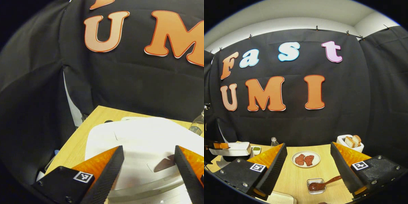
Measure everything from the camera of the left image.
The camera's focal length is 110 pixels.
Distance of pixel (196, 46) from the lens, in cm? 27.9 cm.
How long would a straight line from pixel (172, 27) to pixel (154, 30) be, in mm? 83 mm.
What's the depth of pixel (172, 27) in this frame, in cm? 29.4 cm.
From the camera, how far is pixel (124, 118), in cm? 56.2 cm.
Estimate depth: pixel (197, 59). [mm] 309 mm.
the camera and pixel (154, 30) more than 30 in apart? No.
